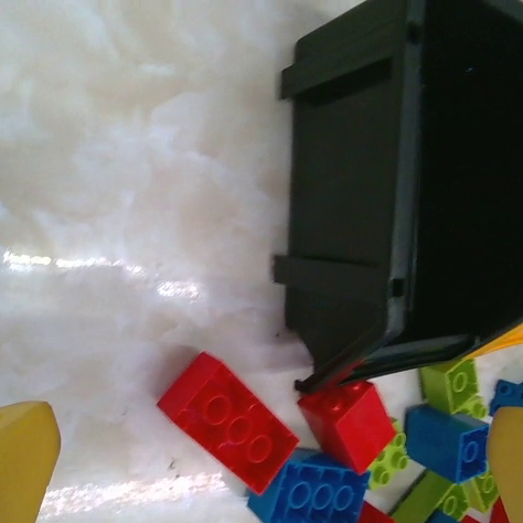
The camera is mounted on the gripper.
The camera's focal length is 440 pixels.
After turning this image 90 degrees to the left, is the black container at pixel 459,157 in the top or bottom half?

top

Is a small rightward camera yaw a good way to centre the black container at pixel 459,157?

yes

